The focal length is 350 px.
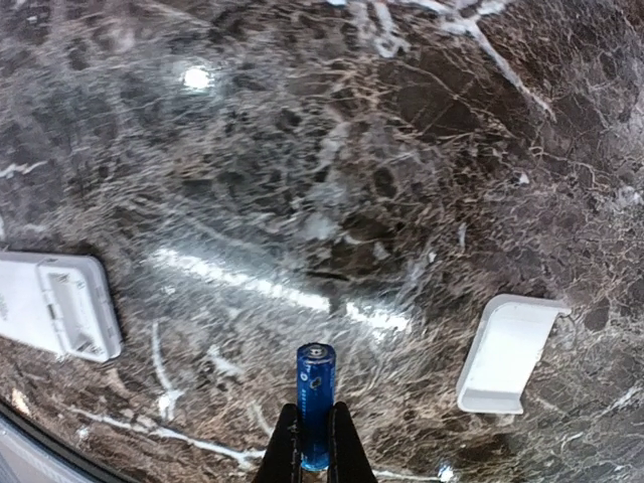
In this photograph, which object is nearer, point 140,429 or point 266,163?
point 266,163

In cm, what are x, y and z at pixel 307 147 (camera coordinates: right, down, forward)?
(-0.2, -3.2, 11.5)

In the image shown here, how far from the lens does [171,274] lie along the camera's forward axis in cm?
13.8

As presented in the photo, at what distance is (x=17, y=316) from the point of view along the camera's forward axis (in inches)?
5.73

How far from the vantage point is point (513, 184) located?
109 mm

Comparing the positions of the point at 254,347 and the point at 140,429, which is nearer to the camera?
the point at 254,347

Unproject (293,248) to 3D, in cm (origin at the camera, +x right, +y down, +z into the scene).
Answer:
(-0.7, 0.2, 12.7)

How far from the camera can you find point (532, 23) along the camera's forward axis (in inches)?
3.49

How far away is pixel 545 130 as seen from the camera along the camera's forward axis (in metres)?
0.100

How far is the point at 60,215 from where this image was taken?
0.139m

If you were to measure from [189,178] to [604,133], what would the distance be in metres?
0.163

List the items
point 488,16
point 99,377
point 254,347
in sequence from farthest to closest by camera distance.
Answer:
point 99,377 → point 254,347 → point 488,16

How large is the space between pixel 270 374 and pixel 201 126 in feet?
0.358

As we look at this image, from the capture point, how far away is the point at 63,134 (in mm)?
126

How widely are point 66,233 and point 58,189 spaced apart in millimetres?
22

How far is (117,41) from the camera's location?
0.110 metres

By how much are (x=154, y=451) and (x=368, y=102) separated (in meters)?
0.239
